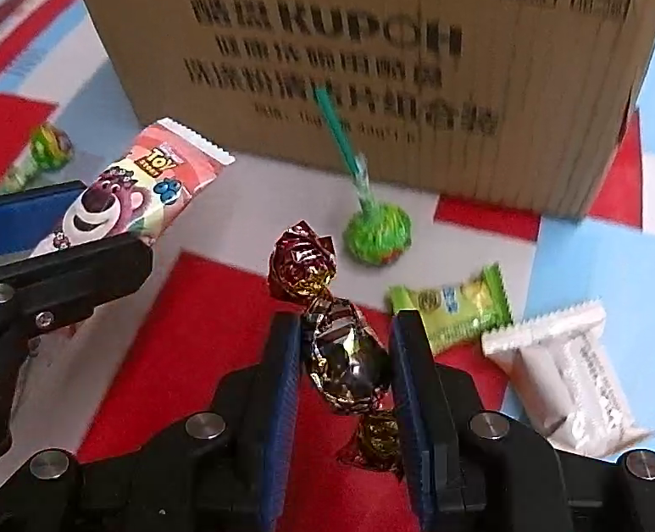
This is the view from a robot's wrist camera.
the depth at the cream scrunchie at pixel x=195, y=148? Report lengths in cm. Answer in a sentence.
I can't tell, because I don't see any cream scrunchie.
What's the z-distance of point x=551, y=485 from the camera? Report lengths in cm. Tell me briefly.
Somewhere near 6.5 cm.
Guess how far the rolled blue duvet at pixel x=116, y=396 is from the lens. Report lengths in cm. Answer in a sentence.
I don't see the rolled blue duvet anywhere in the frame.
